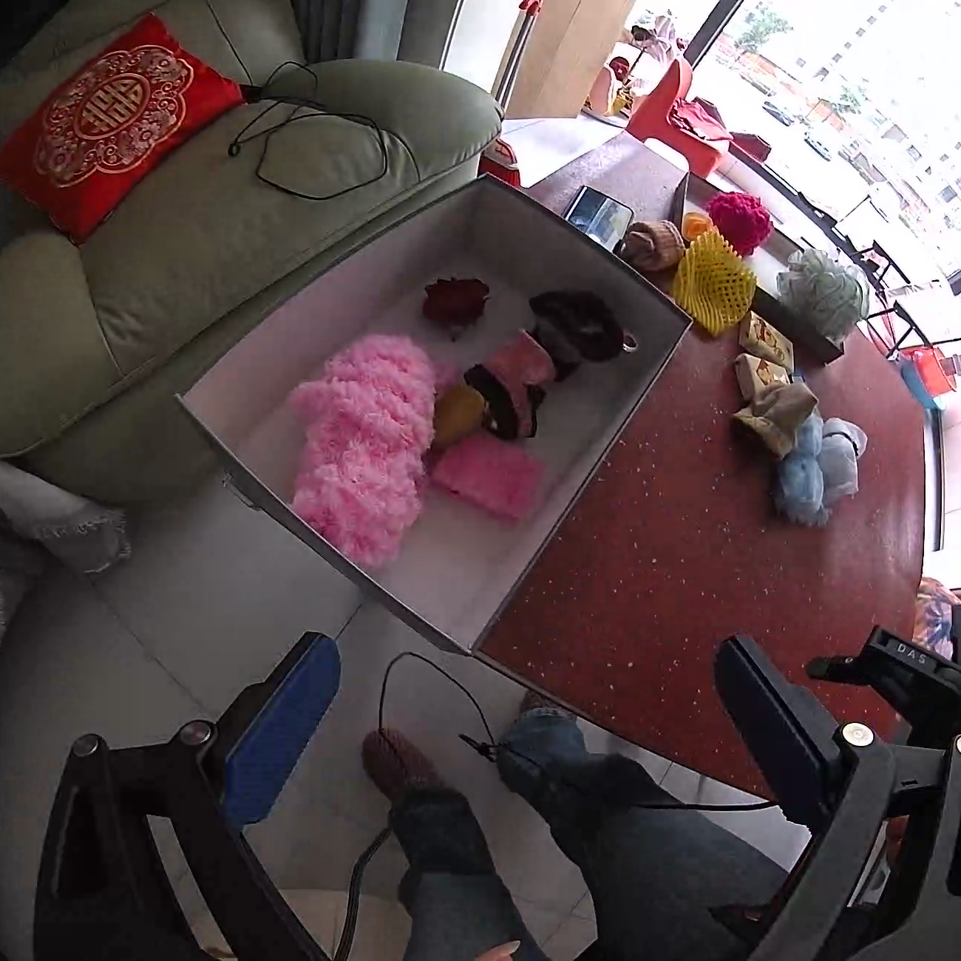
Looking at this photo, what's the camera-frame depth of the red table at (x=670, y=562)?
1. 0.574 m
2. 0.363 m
2.
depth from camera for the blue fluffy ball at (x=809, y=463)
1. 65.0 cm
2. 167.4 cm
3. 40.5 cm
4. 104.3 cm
3.
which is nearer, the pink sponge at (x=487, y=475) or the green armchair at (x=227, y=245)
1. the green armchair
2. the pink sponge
2.
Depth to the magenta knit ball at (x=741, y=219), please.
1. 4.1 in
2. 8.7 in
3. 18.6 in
3.
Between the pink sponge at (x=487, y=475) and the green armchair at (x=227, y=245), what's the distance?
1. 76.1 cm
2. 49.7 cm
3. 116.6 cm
2.
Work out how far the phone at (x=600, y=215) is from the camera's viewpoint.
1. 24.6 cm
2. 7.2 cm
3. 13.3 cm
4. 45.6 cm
4.
